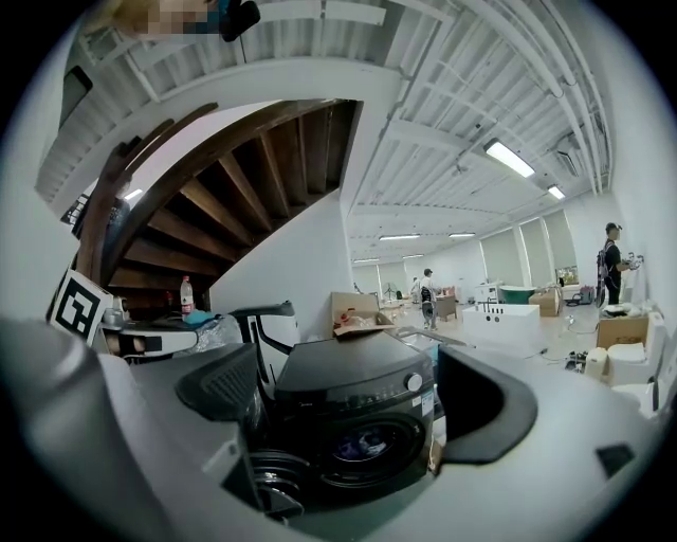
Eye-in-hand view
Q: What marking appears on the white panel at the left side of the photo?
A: The panel bears a black-and-white square marker made of blocky shapes.
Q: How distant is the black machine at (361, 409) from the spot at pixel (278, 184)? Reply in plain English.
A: Somewhere around 1.57 m.
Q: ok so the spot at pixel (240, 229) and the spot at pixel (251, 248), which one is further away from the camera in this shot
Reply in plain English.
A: It's the spot at pixel (251, 248).
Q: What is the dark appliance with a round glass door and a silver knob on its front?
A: It is a front-loading washing machine.
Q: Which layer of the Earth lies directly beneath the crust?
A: The mantle
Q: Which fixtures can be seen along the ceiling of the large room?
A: Lights, pipes and beams
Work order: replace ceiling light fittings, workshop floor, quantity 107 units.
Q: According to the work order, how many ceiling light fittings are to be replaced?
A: The work order specifies 107 units.
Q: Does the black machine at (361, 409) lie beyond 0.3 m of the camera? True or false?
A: true
